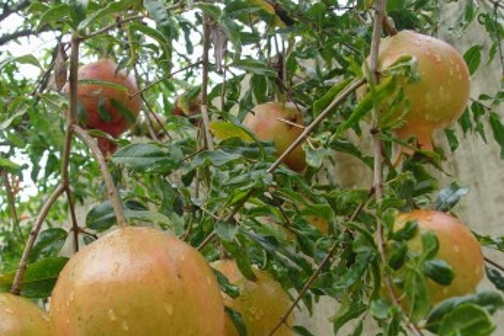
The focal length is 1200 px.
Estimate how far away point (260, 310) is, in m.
0.680
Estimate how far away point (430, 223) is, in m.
0.588
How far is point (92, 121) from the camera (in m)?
1.013
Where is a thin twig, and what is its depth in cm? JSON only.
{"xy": [312, 277], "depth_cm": 65.2}
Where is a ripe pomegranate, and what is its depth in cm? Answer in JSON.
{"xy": [137, 319], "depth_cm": 54.2}
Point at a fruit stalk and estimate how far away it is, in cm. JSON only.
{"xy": [104, 173], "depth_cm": 60.7}
